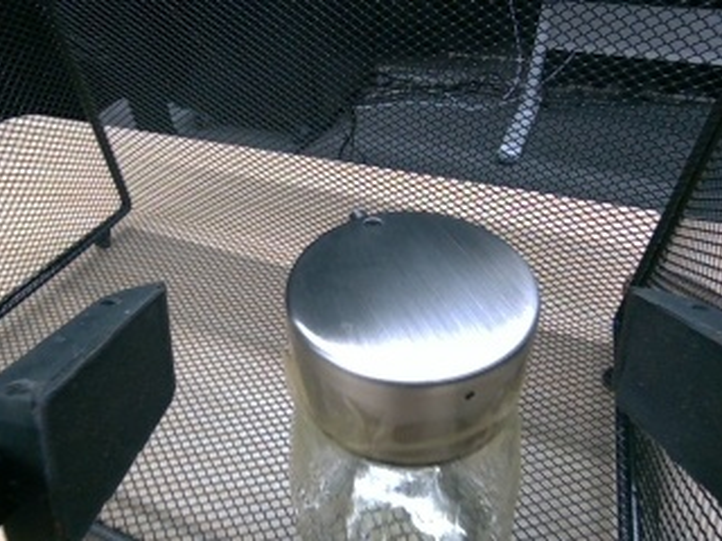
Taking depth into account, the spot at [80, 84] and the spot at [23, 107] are 34 mm apart.
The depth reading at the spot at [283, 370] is 226 mm.
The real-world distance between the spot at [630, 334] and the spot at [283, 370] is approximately 162 mm.
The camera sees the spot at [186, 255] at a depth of 289 mm.
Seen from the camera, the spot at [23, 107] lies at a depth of 232 mm.
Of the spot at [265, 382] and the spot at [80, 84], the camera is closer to the spot at [265, 382].
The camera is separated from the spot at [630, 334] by 93 mm.
